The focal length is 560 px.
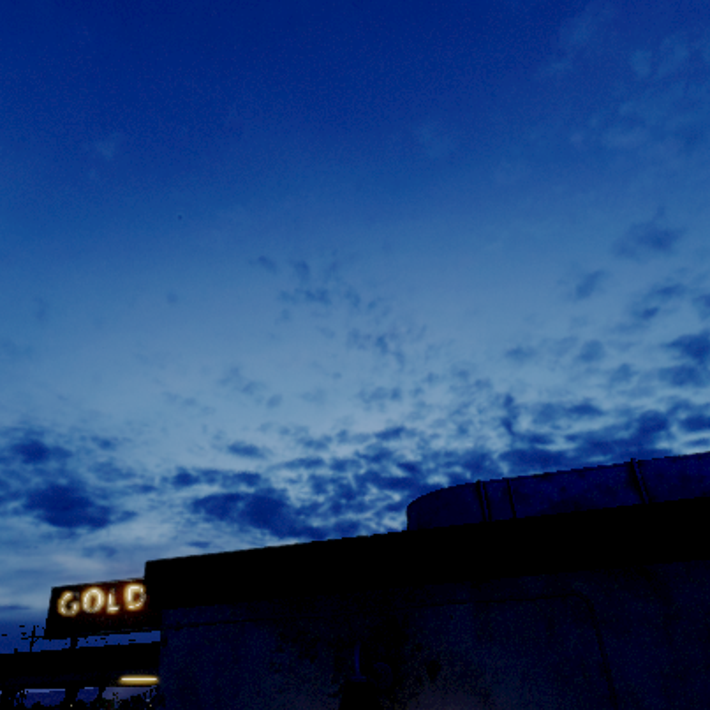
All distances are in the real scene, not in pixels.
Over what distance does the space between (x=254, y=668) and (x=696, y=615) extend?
207 centimetres

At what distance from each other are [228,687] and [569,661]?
166 cm

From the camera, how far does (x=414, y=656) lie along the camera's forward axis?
102 inches

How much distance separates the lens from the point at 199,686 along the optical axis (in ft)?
8.97

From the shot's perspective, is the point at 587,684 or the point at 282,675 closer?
the point at 587,684

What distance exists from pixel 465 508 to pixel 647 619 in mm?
1507

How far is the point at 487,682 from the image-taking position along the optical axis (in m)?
2.49

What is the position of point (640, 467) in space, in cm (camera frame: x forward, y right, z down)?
(378, 187, 79)

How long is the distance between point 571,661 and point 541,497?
1434 mm

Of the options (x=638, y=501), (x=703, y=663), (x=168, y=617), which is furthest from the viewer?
(x=638, y=501)

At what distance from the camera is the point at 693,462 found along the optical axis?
3726mm

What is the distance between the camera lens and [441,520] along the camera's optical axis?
3.95 m

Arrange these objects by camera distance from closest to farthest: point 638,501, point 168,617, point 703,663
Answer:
point 703,663, point 168,617, point 638,501

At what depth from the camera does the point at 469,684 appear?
8.20 ft

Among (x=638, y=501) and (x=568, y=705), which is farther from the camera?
(x=638, y=501)

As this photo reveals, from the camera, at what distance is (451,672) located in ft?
8.32

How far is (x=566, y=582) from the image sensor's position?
2.63 metres

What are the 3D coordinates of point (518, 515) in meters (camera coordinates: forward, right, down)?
(3.79, 1.09, 1.12)

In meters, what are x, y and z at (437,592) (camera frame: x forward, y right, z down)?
(2.73, 0.40, 1.21)

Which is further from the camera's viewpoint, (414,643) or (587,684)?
(414,643)

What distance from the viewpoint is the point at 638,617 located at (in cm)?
250

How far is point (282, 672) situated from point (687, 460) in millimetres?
2870

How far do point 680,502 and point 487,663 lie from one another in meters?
1.16
